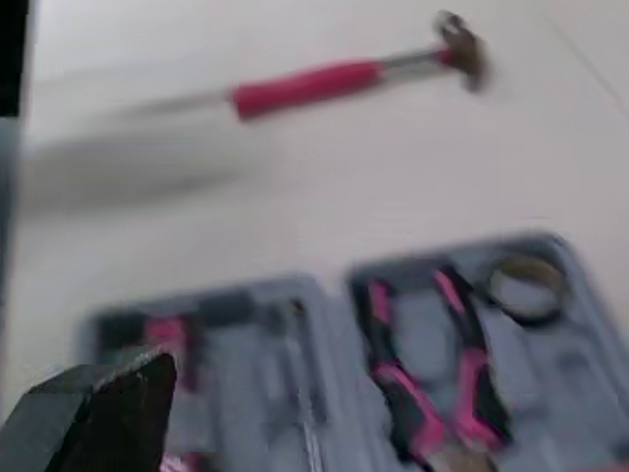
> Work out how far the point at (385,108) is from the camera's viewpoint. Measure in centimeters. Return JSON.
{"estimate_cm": 48.5}
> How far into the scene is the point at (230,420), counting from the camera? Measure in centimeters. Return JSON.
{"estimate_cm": 31.5}
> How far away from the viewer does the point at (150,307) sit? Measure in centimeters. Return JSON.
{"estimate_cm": 35.9}
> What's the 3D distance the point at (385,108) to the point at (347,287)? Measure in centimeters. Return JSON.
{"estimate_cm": 17.3}
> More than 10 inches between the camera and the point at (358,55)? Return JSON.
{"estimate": true}
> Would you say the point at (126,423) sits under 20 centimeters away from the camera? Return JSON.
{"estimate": true}
